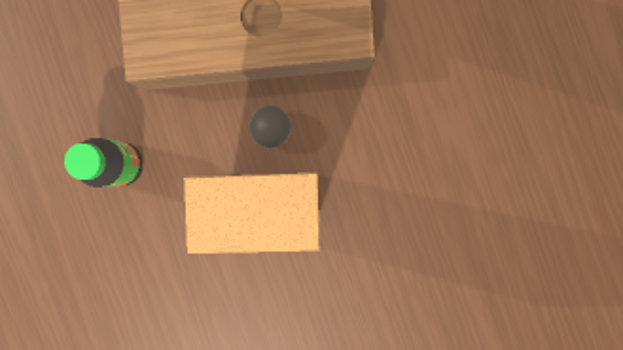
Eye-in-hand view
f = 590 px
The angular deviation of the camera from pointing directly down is 0 deg.
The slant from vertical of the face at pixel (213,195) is 90 deg.
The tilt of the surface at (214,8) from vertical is 90 deg.
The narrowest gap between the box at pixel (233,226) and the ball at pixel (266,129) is 2.6 cm.
